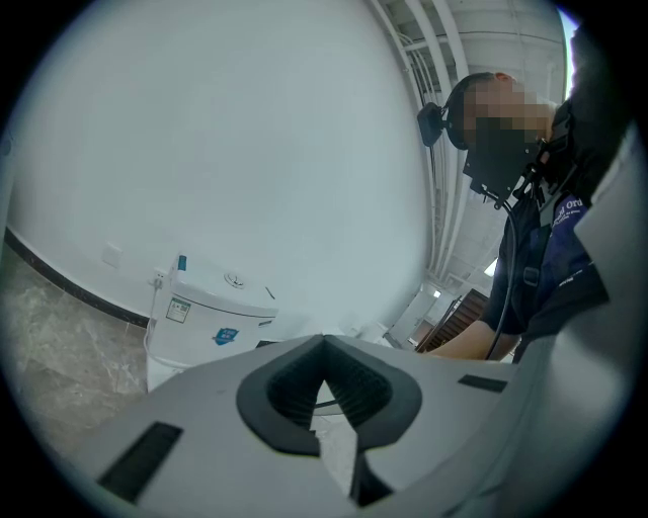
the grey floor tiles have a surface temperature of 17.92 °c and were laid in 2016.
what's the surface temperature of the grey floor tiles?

the grey floor tiles are at 17.92 °c.

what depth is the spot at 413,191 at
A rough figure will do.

2.0 meters

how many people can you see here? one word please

one

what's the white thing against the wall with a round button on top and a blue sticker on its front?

a toilet tank

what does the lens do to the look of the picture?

fisheye distortion with dark corners

